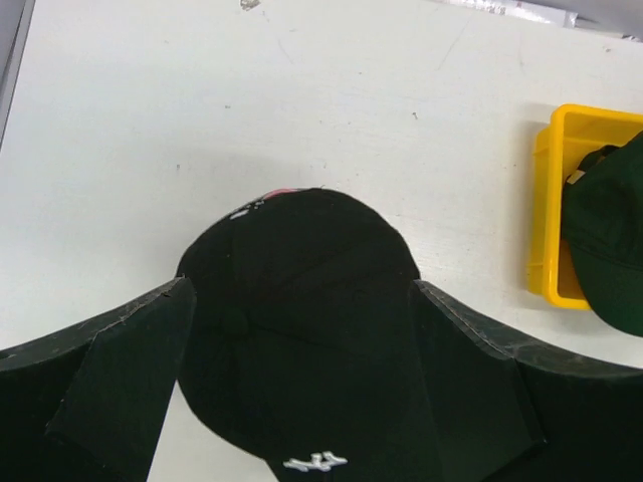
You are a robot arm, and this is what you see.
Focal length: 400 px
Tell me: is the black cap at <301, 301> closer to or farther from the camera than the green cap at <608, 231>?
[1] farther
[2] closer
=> 2
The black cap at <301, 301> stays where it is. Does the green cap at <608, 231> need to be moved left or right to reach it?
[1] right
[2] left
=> 2
